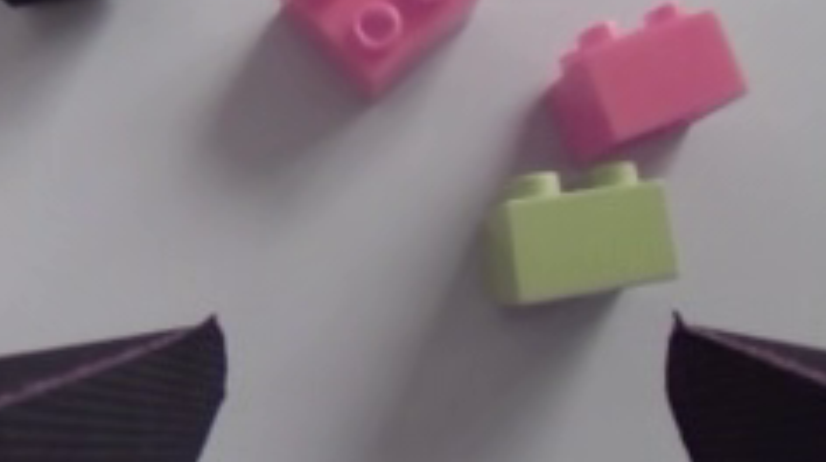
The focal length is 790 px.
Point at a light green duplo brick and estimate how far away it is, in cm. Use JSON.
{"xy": [582, 243], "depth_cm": 14.3}
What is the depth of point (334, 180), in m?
0.172
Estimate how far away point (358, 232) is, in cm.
17.0
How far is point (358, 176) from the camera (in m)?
0.172
